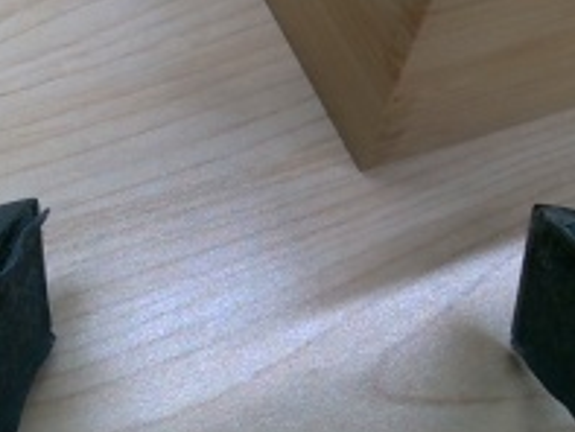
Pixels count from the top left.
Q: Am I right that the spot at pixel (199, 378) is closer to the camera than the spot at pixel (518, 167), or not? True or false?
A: true
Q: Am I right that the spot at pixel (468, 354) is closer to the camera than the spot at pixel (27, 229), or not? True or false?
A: false
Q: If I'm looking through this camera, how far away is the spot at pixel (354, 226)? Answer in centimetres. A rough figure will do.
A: 11cm
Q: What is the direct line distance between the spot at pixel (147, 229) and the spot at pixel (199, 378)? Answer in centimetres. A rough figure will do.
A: 3cm
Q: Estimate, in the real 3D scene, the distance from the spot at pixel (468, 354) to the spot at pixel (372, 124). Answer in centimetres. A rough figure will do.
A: 4cm
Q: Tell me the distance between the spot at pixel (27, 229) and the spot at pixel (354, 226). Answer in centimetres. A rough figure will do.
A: 6cm
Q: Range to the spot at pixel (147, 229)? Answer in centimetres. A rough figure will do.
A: 11cm
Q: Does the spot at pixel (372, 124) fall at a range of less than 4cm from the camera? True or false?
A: false
